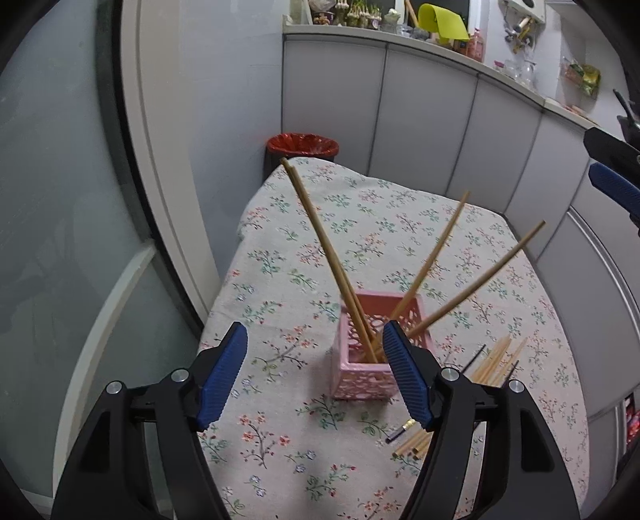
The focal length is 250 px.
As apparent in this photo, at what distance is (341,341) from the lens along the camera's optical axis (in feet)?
0.58

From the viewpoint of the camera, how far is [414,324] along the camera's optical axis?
20.3 cm

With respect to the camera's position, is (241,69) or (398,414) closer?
(398,414)

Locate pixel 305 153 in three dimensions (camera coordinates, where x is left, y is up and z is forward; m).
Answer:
(0.032, 0.345, 0.715)

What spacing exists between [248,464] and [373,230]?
0.40m

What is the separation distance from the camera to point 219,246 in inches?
23.29

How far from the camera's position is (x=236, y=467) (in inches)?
6.50

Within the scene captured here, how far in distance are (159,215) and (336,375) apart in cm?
20.9

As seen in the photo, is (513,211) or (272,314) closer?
(272,314)

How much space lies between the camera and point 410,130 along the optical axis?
2.825 ft

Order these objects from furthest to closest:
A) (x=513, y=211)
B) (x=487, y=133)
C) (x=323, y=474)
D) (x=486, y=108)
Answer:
(x=513, y=211), (x=487, y=133), (x=486, y=108), (x=323, y=474)

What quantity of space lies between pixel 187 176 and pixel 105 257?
4.60 inches

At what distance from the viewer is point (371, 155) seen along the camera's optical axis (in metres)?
0.97

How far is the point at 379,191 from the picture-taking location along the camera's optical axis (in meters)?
0.52

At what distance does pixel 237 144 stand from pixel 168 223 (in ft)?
1.59

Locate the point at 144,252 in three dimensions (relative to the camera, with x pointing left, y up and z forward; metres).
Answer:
(0.153, 0.011, 0.182)

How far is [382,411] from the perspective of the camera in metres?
0.22

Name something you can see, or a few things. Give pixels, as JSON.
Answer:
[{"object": "pink holder", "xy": [365, 360]}]
